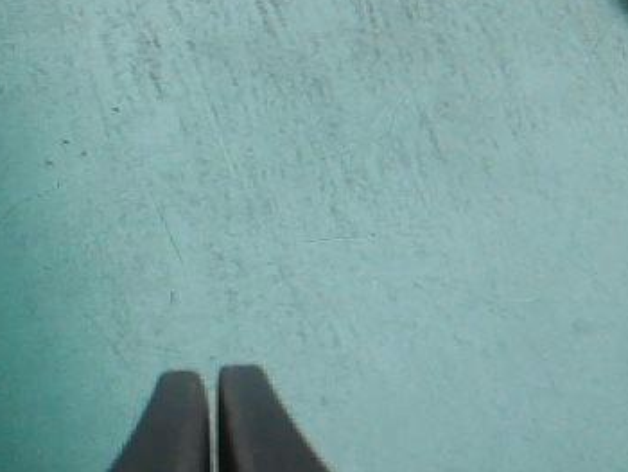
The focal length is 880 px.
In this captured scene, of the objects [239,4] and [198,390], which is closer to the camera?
[198,390]

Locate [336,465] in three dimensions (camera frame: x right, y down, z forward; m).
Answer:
(0.009, 0.097, 0.384)

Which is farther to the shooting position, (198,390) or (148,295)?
(148,295)

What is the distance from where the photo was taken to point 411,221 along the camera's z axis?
0.430m

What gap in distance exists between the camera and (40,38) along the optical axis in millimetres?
435

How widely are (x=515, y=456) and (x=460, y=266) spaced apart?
0.086 m

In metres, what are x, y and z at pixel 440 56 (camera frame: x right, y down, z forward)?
(0.064, -0.093, 0.466)

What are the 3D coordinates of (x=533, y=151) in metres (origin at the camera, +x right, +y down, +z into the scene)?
(0.107, -0.042, 0.453)

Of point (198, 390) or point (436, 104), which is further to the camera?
point (436, 104)

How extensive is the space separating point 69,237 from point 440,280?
0.566ft

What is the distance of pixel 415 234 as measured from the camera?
428 mm

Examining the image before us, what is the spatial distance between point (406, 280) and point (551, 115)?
0.391 ft

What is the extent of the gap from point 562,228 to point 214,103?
0.177m

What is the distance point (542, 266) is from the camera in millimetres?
432

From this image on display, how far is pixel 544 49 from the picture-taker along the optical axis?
0.477 meters

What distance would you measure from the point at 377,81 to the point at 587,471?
0.203 meters

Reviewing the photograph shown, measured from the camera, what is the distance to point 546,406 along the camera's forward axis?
0.407 metres

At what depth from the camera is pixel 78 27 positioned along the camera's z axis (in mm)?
441

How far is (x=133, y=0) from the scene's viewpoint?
45.1 centimetres

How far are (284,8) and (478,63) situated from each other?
4.07 inches

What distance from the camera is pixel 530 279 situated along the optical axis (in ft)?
1.405
